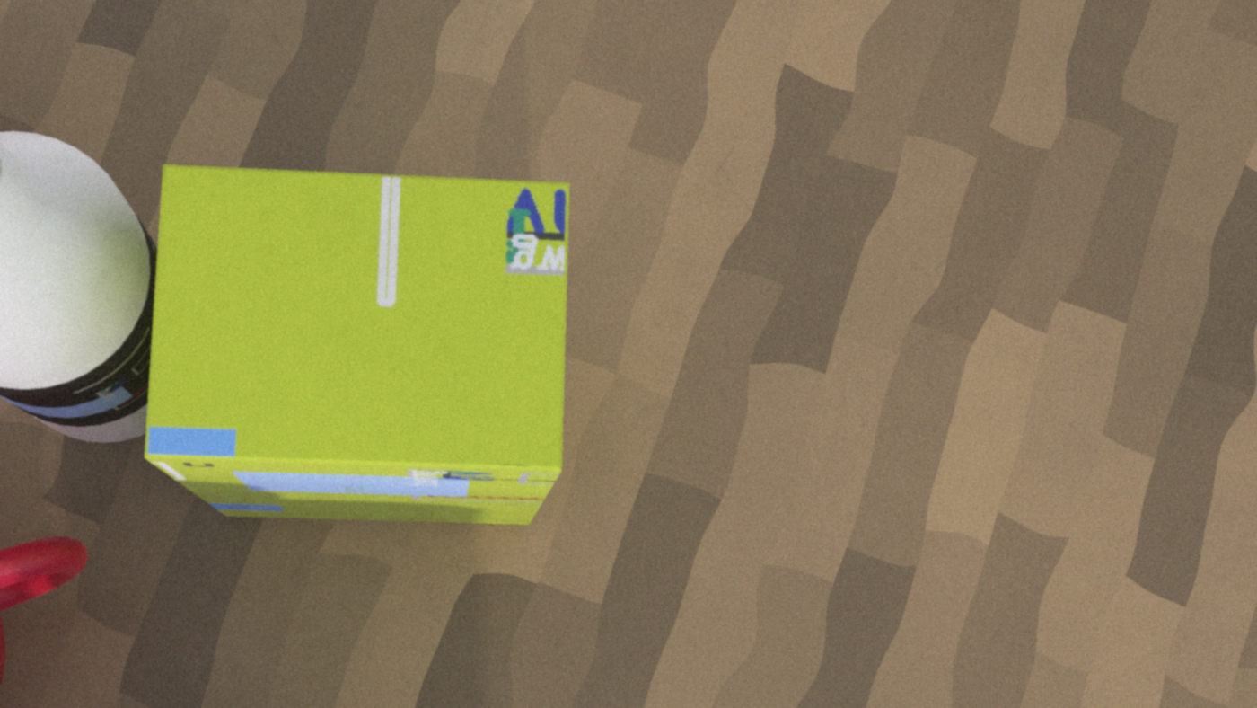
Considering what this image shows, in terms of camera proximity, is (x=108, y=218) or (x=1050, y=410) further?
(x=1050, y=410)

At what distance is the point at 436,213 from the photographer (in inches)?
17.41

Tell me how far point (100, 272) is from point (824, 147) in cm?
26.5

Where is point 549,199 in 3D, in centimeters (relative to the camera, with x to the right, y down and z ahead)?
(-1.8, -3.6, 44.5)

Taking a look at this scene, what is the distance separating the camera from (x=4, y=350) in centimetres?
44.6

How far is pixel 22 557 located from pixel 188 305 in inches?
4.67

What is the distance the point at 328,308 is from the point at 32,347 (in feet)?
0.237

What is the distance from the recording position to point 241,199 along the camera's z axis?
1.438 feet

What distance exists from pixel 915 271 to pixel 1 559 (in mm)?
297

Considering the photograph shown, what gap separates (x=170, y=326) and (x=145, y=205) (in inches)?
7.23

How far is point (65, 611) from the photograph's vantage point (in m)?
0.582

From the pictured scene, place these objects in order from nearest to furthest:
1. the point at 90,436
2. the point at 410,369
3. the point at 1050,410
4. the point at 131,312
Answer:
the point at 410,369, the point at 131,312, the point at 90,436, the point at 1050,410

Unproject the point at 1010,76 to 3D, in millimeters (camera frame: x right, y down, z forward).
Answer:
(128, -93, 639)

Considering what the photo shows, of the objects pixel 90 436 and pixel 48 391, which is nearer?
pixel 48 391

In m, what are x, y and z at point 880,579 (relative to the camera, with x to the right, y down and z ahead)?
(0.080, 0.072, 0.607)

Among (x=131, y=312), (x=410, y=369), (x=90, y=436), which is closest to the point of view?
(x=410, y=369)

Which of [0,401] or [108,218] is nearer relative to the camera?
[108,218]

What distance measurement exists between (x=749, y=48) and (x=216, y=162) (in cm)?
17.7

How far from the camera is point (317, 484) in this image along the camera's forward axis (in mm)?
482

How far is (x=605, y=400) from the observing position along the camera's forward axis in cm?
60.8

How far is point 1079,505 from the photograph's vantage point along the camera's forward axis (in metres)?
0.618

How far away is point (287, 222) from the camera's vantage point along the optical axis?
43.9cm

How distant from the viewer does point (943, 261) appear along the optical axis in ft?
2.055
